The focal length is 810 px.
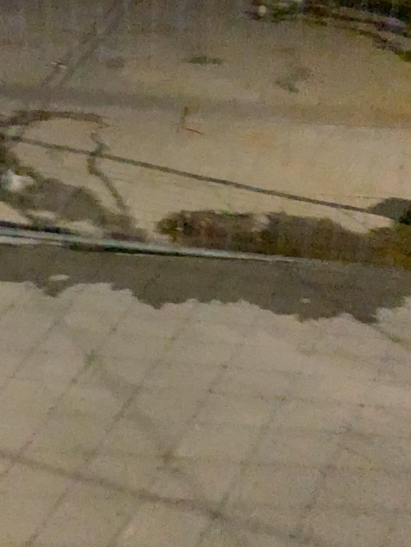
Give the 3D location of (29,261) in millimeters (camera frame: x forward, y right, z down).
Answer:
(3362, -743, -51)

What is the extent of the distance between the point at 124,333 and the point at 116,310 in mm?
174

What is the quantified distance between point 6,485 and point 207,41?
184 centimetres

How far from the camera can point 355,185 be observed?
4.50 metres

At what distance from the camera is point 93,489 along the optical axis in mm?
2076

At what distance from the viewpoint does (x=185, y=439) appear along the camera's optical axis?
7.42ft

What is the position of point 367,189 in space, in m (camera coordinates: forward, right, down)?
(4.46, 0.88, -0.46)

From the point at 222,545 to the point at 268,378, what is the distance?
0.72 metres

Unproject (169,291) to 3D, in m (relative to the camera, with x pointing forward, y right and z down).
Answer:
(3.07, -0.14, 0.07)

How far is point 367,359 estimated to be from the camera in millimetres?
2628

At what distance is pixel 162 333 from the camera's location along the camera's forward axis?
109 inches

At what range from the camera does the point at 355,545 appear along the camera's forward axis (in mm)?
1903

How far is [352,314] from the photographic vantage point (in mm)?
2893

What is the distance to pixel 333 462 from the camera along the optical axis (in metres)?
2.18

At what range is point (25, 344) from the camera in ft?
8.95
